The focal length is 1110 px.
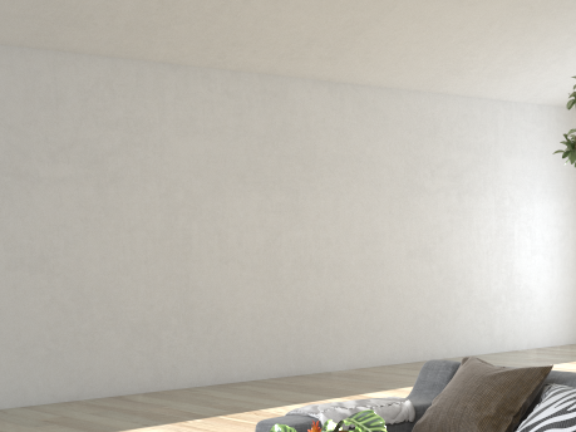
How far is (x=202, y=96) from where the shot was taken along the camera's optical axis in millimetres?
9999

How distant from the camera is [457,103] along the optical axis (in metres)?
11.7

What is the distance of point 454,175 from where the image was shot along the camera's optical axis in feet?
38.3

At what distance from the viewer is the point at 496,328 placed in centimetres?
1194

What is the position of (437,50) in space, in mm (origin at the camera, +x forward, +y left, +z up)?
(10649, -1423, 1579)

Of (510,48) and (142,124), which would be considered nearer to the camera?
(142,124)

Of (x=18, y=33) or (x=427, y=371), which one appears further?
(x=18, y=33)

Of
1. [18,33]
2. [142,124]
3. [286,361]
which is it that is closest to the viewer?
[18,33]

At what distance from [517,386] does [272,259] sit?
6519 mm

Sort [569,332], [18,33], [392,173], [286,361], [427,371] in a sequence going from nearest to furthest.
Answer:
[427,371], [18,33], [286,361], [392,173], [569,332]

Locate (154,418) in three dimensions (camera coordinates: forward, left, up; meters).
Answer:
(8.03, 0.92, -1.43)

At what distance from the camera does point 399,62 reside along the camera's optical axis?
1071 centimetres

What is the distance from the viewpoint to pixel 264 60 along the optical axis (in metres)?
10.1

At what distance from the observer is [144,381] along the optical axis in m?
9.58

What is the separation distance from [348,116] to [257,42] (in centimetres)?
147

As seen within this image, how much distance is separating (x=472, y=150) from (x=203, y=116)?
10.6 ft

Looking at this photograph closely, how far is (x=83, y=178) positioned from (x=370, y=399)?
551 cm

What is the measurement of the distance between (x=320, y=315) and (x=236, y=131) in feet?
6.24

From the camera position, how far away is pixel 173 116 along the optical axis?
983cm

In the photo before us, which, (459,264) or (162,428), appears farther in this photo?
(459,264)

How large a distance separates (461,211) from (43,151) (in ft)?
14.8

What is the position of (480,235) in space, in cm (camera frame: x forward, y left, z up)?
(1184, -205, -20)

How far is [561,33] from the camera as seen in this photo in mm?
10852
